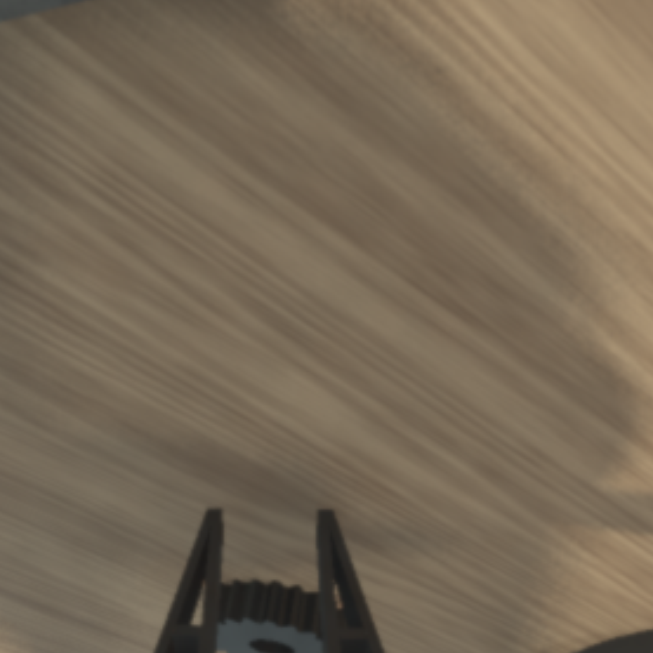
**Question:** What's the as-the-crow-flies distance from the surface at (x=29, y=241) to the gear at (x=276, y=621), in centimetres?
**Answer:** ~11.1 centimetres

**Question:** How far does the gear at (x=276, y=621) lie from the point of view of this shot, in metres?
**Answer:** ~0.163 metres

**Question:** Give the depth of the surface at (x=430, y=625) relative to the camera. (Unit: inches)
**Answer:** ~6.9 inches

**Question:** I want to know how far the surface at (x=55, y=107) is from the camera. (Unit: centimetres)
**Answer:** ~8.0 centimetres

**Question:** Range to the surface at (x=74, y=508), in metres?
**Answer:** ~0.154 metres

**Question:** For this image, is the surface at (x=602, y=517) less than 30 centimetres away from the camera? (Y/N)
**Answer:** Y

